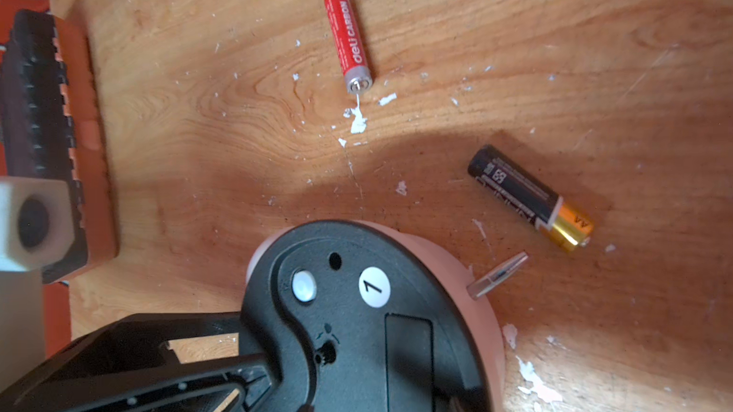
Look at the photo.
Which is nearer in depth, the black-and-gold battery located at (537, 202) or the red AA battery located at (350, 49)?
the black-and-gold battery

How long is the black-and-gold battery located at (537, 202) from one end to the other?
49 millimeters

